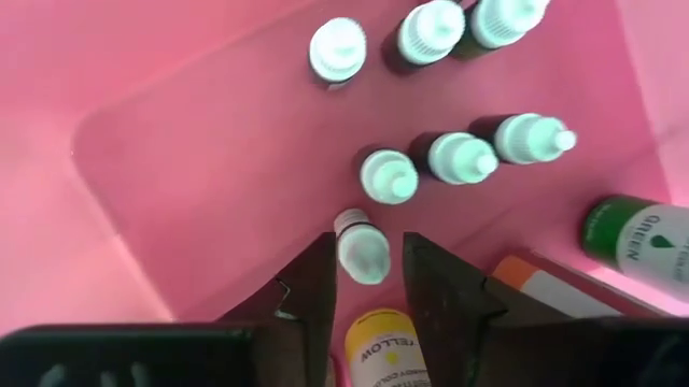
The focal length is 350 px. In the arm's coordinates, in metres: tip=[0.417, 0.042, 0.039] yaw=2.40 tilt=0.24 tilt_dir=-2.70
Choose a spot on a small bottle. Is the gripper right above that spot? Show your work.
Small bottle: pixel (362, 241)
Going straight down, the gripper lands at: (376, 251)
Gap right in the image ~ -0.004 m
Gap up in the image ~ 0.003 m
Image right, in the arm's axes = (cos(yaw), sin(yaw)) = (cos(2.40), sin(2.40)) = (-0.737, 0.675)
Image up, in the arm's axes = (-sin(yaw), cos(yaw)) = (-0.675, -0.737)
Move = gap right * image right + gap up * image up = -0.004 * (-0.737, 0.675) + 0.003 * (-0.675, -0.737) = (0.001, -0.005) m
Target = tip + move = (0.417, 0.042) + (0.001, -0.005) = (0.418, 0.037) m
Length of the move = sqrt(0.001**2 + (-0.005)**2) = 0.005 m
Lined up (within 0.02 m)? 0.005 < 0.02, so yes
